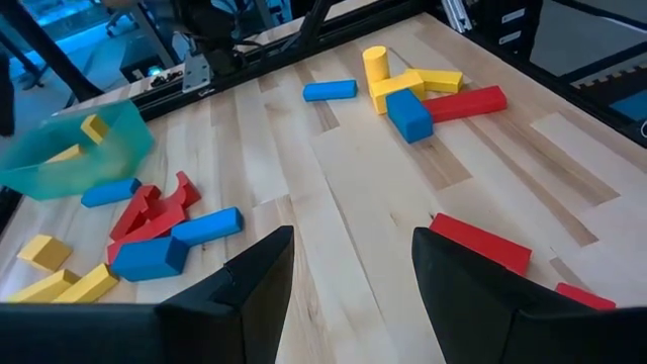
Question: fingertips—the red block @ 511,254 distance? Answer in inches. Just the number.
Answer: 7.4

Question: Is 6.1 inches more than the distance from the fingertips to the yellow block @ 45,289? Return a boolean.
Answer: false

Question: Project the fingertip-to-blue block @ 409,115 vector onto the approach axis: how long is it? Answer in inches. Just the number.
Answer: 10.3

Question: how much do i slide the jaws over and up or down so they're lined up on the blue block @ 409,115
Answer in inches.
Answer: right by 3.1 / up by 0.2

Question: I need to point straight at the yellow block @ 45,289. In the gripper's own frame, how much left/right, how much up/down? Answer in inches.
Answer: left by 11.6 / down by 6.1

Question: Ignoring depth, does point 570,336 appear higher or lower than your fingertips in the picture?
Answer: lower

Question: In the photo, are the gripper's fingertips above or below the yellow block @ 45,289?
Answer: above

